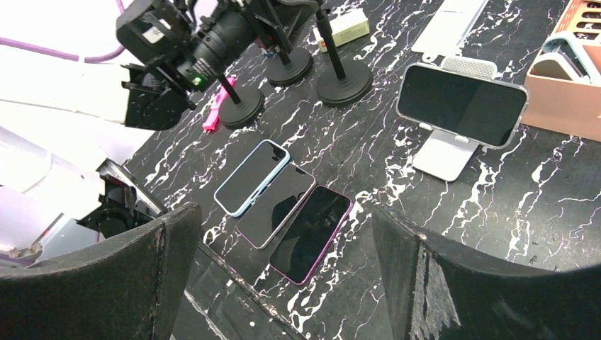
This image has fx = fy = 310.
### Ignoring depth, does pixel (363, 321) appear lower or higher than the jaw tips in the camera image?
In the camera image, pixel (363, 321) appears lower than the jaw tips.

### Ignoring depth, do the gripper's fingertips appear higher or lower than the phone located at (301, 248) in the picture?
In the picture, the gripper's fingertips appear higher than the phone located at (301, 248).

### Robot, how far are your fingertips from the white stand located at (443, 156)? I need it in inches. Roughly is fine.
About 14 inches straight-line.

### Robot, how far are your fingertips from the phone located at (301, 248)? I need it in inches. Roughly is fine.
The phone located at (301, 248) is 12 inches away.

